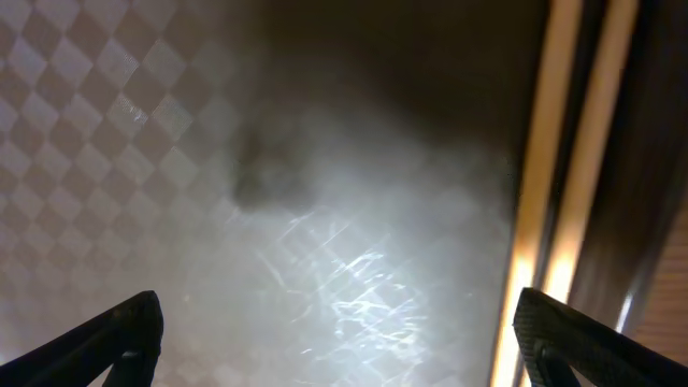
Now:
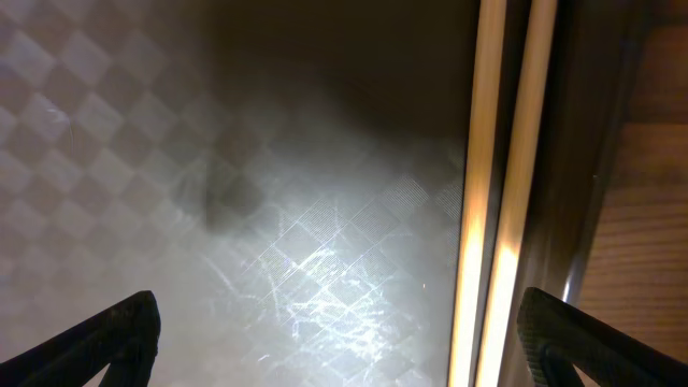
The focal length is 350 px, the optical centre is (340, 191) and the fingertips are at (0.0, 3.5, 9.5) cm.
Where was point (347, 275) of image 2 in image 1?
[393, 279]
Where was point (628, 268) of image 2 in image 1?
out of view
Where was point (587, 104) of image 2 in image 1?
[661, 117]
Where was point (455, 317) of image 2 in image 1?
[500, 329]
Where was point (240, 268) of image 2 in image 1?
[290, 264]
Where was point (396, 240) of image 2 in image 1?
[444, 248]
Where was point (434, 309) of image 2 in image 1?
[479, 318]
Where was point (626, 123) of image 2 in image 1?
out of view
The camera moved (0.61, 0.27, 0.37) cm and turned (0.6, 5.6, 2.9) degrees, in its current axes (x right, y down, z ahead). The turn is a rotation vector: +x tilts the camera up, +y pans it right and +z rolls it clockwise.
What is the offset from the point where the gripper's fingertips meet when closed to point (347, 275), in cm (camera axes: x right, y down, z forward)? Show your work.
Match in image 1: (393, 279)
Lens distortion: small
With the camera's turn undone = (393, 279) rotated by (-0.6, -5.6, -2.9) degrees = (363, 280)
Shift in x = 363 - 347 = 16 px
Pixels from centre = 363 - 340 = 23 px
Depth = (focal length × move right - pixels from centre × move ahead) / shift = (350 × 0.61 - 23 × 0.37) / 16 = (213.5 - 8.51) / 16 = 204.99 / 16 = 12.8 cm
Right of the camera = (x - centre x) × depth / focal length = (347 - 340) × 12.8 / 350 = 0.3 cm
Down from the camera = (y - centre y) × depth / focal length = (275 - 191) × 12.8 / 350 = 3.1 cm
From the fingertips = (right, down, depth) - fingertips = (0.3, 3.1, 12.8) - (0.0, 3.5, 9.5) = (0.3, -0.4, 3.3) cm
Between the fingers? no
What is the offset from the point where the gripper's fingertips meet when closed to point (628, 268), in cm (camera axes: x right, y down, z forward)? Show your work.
Match in image 1: out of view, so can't triangulate
Depth ≈ 12.2 cm
Right of the camera ≈ 10.2 cm
Down from the camera ≈ 2.7 cm
From the fingertips = (right, down, depth) - fingertips = (10.2, 2.7, 12.2) - (0.0, 3.5, 9.5) = (10.2, -0.8, 2.7) cm
Between the fingers? no
